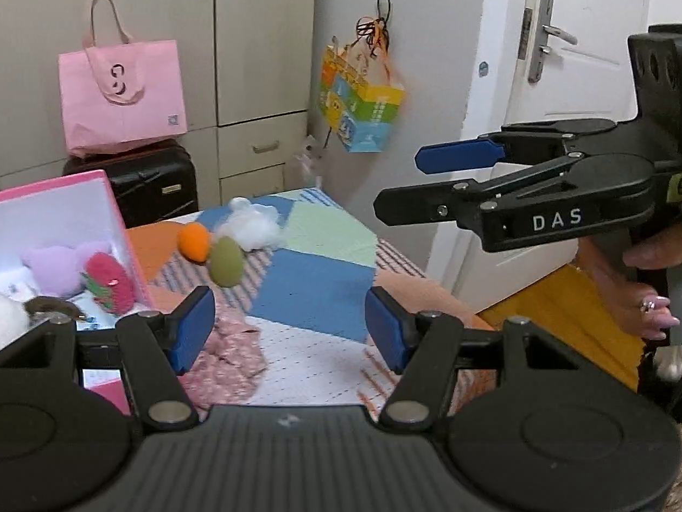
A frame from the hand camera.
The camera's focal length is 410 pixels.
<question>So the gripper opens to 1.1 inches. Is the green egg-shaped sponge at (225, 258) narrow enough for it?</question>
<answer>No.</answer>
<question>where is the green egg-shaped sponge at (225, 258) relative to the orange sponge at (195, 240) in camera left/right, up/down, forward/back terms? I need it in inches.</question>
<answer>right 1.6 / down 0.6 / back 1.1</answer>
